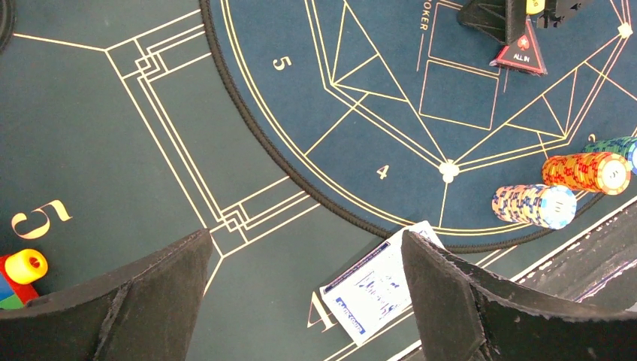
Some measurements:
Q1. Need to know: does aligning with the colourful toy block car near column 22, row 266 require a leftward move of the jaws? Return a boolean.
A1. True

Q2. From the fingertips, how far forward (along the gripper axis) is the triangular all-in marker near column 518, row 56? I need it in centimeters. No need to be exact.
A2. 26 cm.

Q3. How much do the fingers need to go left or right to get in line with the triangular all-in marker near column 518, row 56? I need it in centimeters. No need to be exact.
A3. Right: 23 cm.

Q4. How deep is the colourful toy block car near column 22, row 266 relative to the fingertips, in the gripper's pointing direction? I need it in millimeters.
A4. 44 mm.

